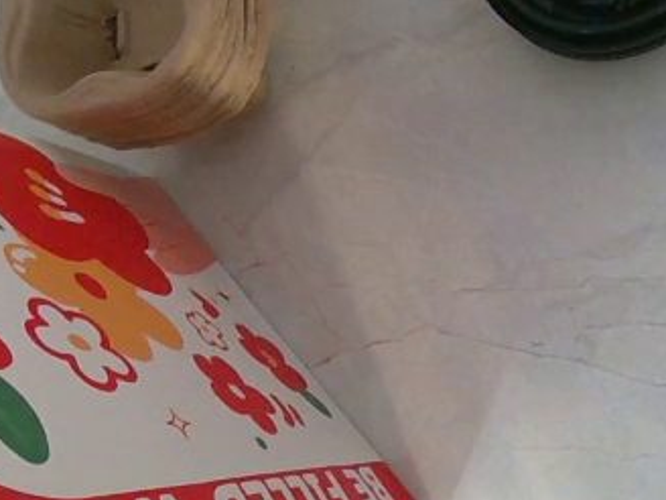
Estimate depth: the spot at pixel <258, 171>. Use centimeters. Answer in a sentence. The camera sees the spot at pixel <258, 171> at a depth of 36.0 cm.
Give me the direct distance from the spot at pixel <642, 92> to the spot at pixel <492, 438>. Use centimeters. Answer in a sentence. The 3D distance between the spot at pixel <642, 92> and the spot at pixel <492, 438> comes to 13.6 cm.
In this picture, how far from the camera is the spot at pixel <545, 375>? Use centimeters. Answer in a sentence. The spot at pixel <545, 375> lies at roughly 29.0 cm from the camera.
